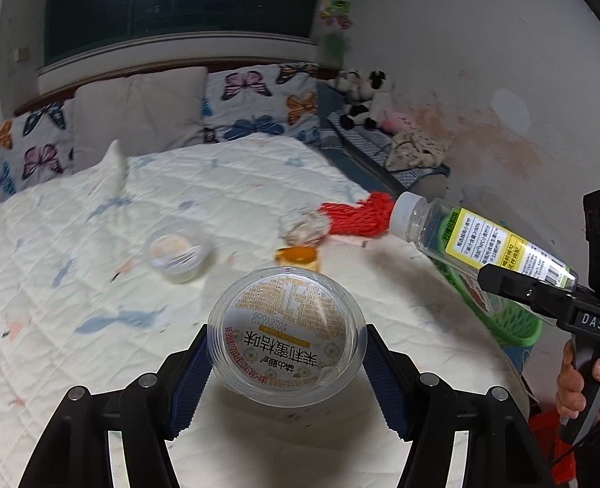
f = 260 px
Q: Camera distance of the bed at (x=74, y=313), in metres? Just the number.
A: 0.188
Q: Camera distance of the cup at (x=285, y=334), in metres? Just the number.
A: 0.106
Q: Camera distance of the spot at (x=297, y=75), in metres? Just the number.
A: 1.034
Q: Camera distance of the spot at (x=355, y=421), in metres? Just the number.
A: 0.173
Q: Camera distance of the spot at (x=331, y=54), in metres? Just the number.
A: 1.491
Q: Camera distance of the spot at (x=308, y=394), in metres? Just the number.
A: 0.092
